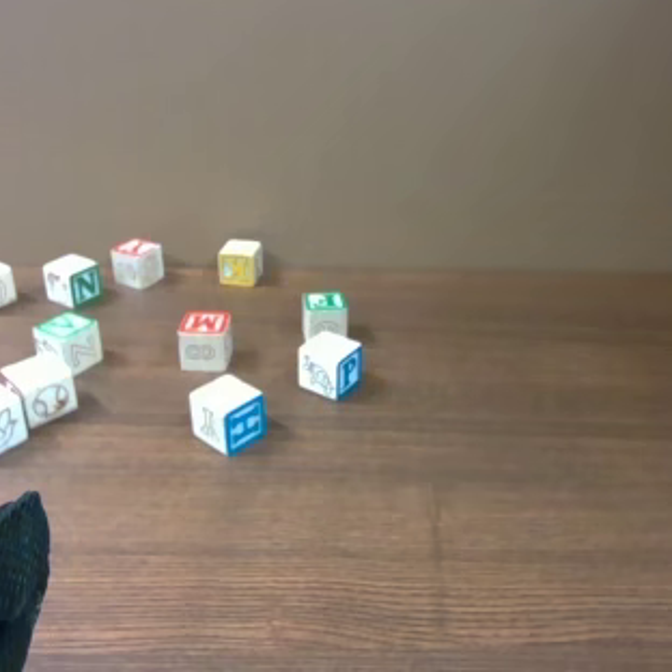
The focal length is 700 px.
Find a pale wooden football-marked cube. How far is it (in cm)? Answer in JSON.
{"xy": [227, 401], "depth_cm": 39.6}
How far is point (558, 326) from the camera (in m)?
0.556
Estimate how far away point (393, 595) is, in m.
0.316
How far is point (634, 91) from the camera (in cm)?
58.6
